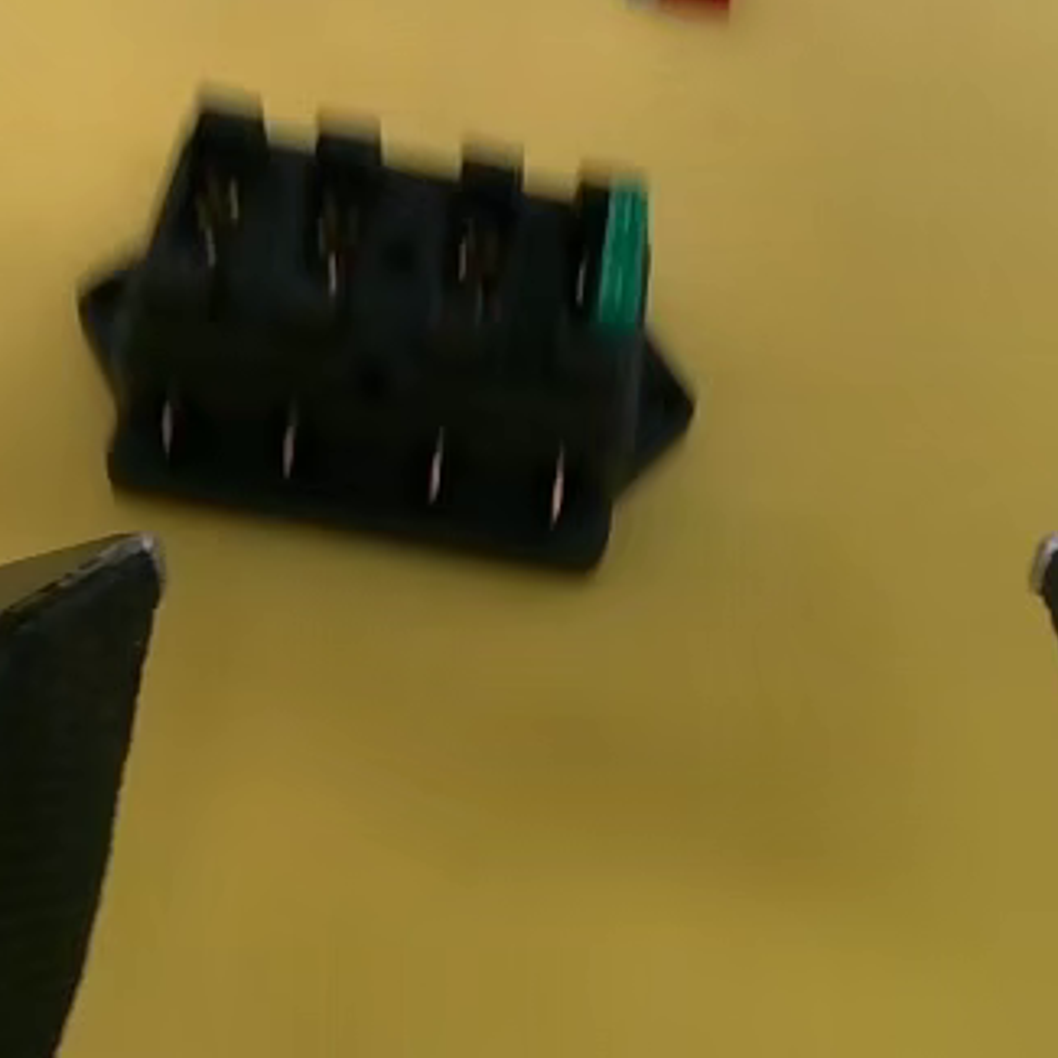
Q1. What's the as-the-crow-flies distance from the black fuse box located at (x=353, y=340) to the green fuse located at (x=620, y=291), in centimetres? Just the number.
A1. 3.2

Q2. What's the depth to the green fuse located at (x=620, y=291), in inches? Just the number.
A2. 5.9

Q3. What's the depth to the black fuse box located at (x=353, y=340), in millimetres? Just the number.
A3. 151

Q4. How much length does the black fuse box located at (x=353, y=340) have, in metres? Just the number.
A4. 0.082

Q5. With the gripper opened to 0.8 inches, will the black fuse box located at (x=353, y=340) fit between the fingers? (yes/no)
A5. no

